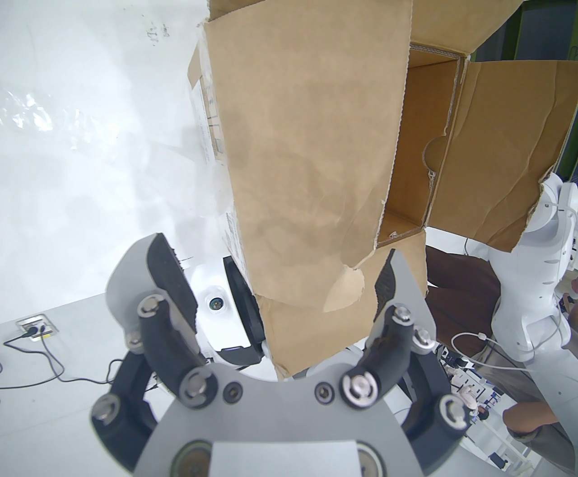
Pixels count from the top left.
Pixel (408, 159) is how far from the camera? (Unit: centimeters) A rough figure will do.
34 centimeters

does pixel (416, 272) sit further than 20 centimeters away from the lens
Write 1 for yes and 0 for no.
1

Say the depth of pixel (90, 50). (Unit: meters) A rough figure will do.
0.21 meters

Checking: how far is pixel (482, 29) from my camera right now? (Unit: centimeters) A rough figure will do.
17 centimeters

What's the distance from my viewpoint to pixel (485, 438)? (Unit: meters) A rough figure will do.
2.67 meters

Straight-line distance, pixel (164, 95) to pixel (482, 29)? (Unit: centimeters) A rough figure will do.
35 centimeters

